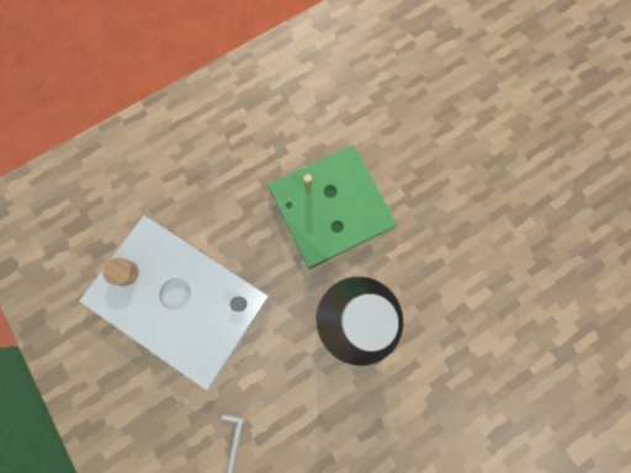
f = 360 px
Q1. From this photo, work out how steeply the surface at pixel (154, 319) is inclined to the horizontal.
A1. 0 deg

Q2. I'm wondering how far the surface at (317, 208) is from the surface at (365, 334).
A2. 18 cm

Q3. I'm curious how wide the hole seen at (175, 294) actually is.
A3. 3 cm

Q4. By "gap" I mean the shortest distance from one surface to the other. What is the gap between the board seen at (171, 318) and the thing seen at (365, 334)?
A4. 5 cm

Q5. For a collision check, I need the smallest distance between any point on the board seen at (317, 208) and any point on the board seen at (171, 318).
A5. 5 cm

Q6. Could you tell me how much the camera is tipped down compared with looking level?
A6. 78 deg

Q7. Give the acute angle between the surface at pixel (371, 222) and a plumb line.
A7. 90 deg

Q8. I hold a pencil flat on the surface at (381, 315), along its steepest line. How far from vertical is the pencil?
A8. 90 deg

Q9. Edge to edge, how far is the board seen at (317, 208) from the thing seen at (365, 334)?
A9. 3 cm

